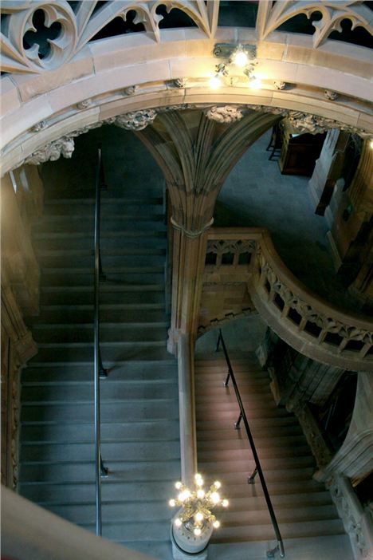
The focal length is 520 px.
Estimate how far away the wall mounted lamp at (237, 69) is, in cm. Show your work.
Edge pixels: (209, 80), (260, 80)
Physical size ≈ 31.1 cm
Apparent size = 260 − 209 = 51 px
Distance = focal length × physical size ÷ apparent size = 520 × 31.1 ÷ 51 = 317.1 cm
